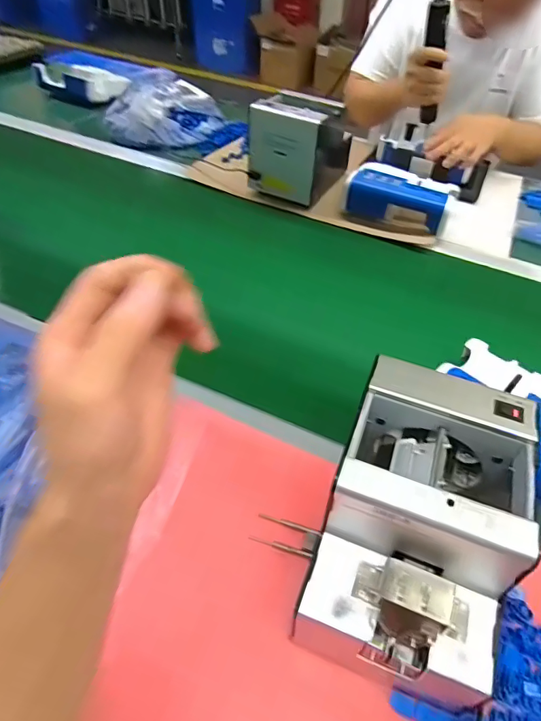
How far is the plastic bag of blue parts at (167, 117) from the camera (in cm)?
94.4
